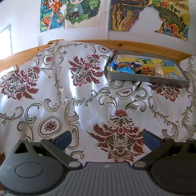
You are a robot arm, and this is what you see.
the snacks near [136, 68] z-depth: 459 mm.
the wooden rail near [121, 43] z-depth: 590 mm.
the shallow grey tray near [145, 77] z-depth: 409 mm.
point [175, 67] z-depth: 506 mm.
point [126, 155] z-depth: 212 mm.
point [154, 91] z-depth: 388 mm.
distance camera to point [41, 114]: 301 mm.
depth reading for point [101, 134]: 285 mm.
